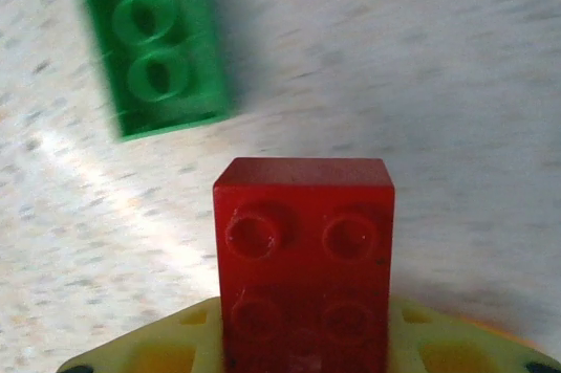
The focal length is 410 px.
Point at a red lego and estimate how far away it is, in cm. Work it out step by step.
Pixel: (304, 224)
Edges: (220, 287), (388, 287)
Apparent size = 388 - 220 = 168 px
Physical size ≈ 3.0 cm
Distance = focal length × physical size / apparent size = 410 × 3.0 / 168 = 7.3 cm
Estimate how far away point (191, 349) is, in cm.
7.0
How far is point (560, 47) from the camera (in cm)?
12.9
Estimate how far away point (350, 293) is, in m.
0.073
